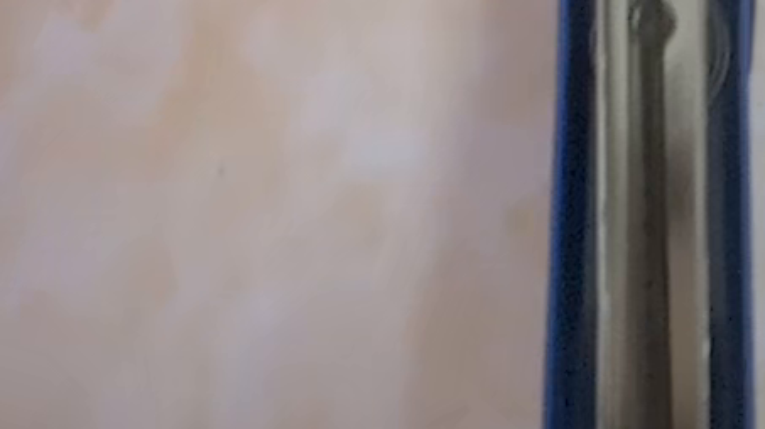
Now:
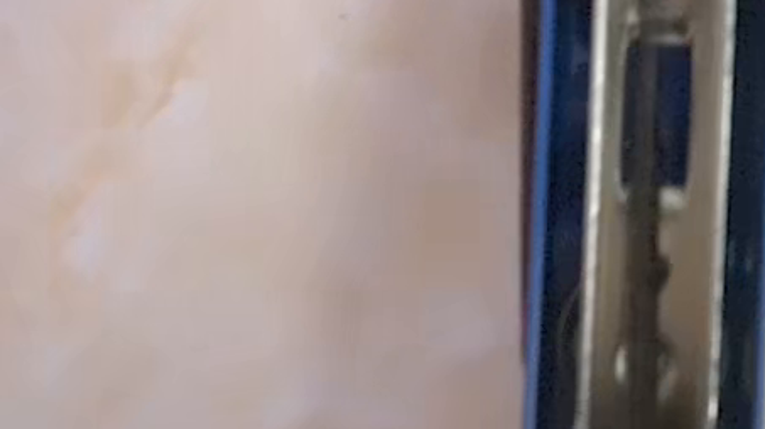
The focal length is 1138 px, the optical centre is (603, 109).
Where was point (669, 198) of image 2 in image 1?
moved
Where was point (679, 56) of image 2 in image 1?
moved
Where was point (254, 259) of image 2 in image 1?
out of view
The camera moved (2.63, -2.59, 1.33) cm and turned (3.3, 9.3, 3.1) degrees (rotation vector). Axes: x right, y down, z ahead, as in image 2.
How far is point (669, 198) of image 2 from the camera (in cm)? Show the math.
Same point in image 1: it moved, so can't triangulate
Estimated depth ≈ 11.9 cm
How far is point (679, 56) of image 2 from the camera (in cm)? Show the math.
Same point in image 1: it moved, so can't triangulate
Estimated depth ≈ 11.9 cm
